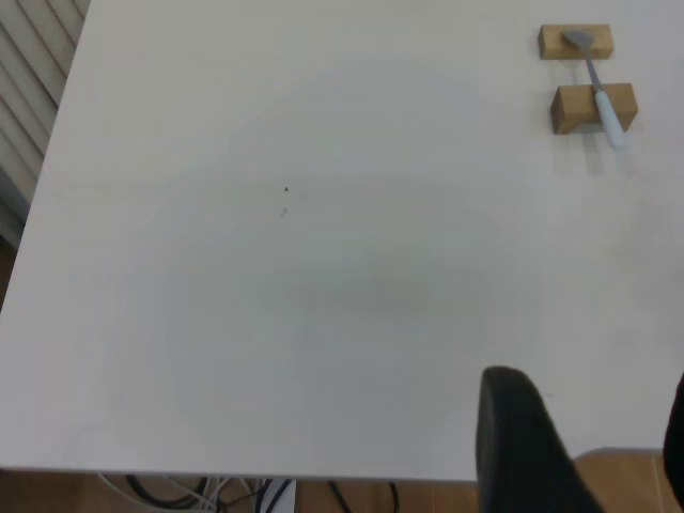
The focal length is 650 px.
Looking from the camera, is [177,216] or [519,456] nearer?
[519,456]

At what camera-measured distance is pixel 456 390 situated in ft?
1.56

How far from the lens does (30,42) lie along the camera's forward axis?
75.6cm

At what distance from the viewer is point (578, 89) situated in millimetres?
555

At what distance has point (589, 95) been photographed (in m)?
0.55

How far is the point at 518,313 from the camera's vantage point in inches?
19.67

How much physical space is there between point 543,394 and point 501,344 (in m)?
0.05

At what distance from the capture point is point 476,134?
0.58 meters

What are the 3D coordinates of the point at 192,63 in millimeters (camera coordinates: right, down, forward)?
(-149, -191, 627)

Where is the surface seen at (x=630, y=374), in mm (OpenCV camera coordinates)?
(202, 79, 475)

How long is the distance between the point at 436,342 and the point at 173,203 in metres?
0.25

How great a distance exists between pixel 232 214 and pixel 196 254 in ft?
0.15

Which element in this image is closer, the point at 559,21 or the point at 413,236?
the point at 413,236

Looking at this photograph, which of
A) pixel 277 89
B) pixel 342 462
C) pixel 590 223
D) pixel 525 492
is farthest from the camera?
pixel 277 89

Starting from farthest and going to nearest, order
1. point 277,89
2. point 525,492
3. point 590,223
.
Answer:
point 277,89, point 590,223, point 525,492

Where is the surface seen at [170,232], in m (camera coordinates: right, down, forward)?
(-0.148, -0.027, 0.545)

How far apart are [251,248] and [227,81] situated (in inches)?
7.10

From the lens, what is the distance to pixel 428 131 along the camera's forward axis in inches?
22.80

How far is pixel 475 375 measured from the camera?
0.48 meters

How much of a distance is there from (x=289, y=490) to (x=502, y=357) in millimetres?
774

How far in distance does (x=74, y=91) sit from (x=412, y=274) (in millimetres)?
365

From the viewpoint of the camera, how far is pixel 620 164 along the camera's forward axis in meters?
0.56

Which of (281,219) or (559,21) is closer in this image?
(281,219)
